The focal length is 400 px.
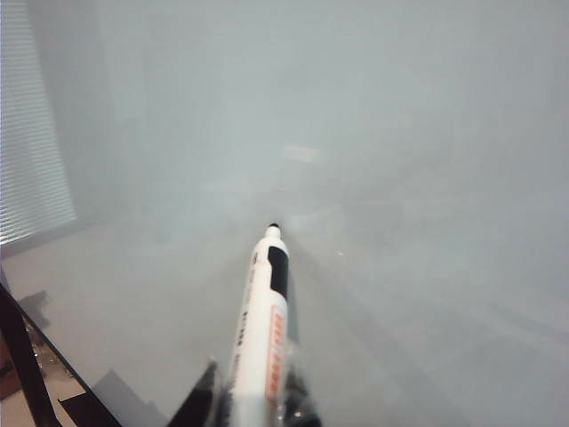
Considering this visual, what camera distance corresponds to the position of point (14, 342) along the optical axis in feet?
3.300

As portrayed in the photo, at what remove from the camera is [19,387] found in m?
1.297

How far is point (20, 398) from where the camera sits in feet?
4.174
